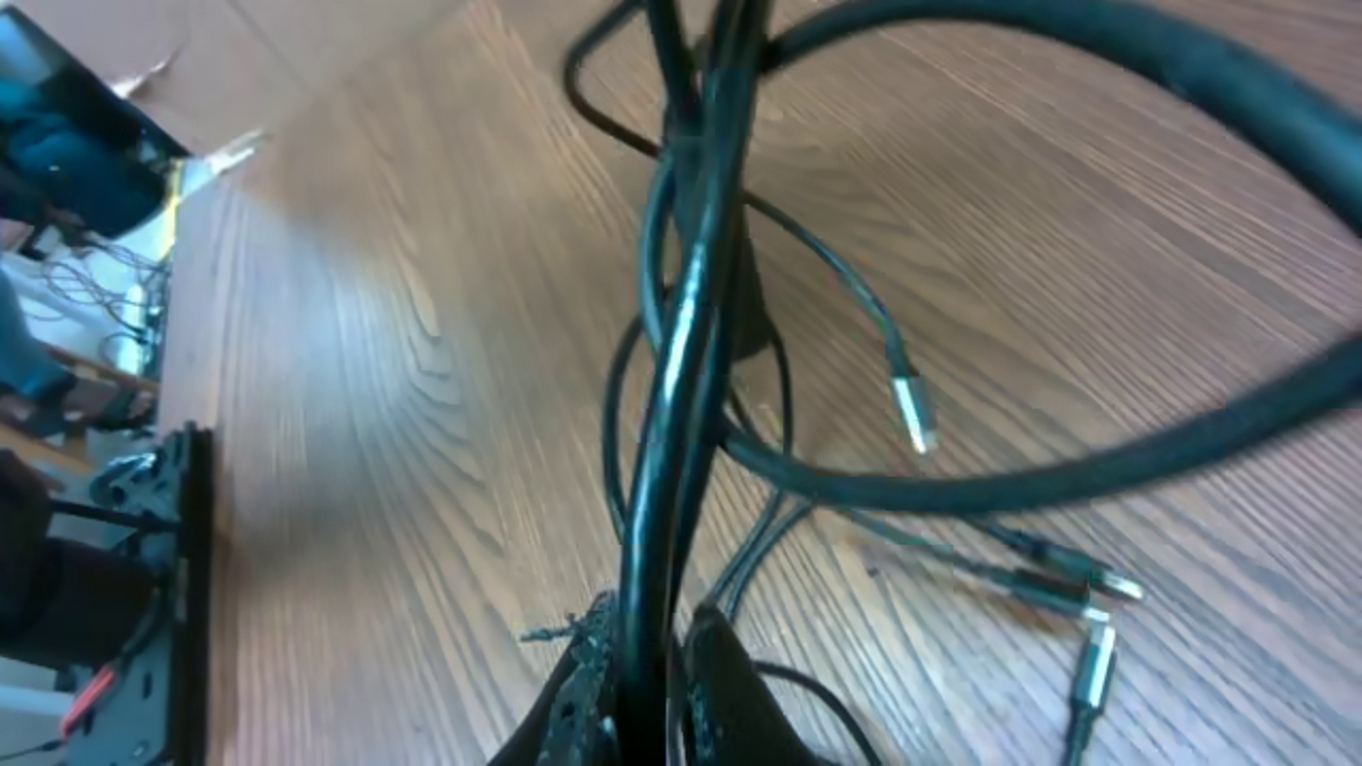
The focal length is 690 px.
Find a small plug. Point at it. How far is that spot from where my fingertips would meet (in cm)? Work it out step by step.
Where the fingertips would meet: at (673, 633), depth: about 9.5 cm
Small plug: at (909, 390), depth: about 33.4 cm
Forward = object depth - fingertip depth = 33.4 - 9.5 = 23.9 cm
Right of the fingertips: about 11.4 cm
Down from the fingertips: about -3.0 cm
Distance = sqrt(forward^2 + right^2 + down^2) = sqrt(23.9^2 + 11.4^2 + (-3.0)^2) = 26.6 cm
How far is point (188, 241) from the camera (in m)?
0.73
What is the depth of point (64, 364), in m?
1.87
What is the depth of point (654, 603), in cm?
7.7
